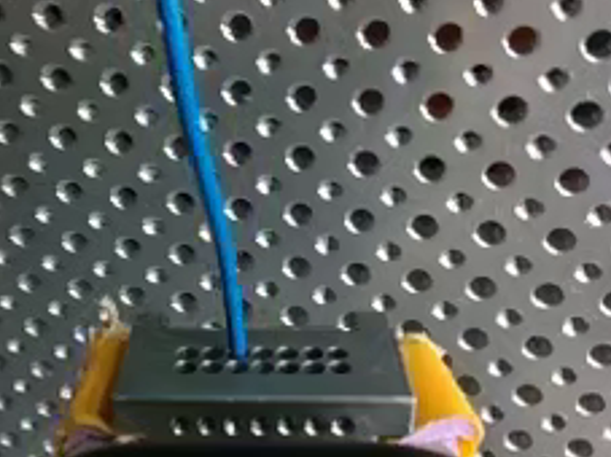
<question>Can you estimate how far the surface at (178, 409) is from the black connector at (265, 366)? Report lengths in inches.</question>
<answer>0.5 inches.</answer>
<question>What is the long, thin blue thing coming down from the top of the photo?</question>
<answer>It looks like a blue wire or cable.</answer>
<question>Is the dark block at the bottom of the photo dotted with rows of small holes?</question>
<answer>Yes, it is.</answer>
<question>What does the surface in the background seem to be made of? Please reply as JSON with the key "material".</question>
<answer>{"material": "metal"}</answer>
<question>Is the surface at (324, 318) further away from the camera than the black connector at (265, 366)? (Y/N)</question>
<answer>Y.</answer>
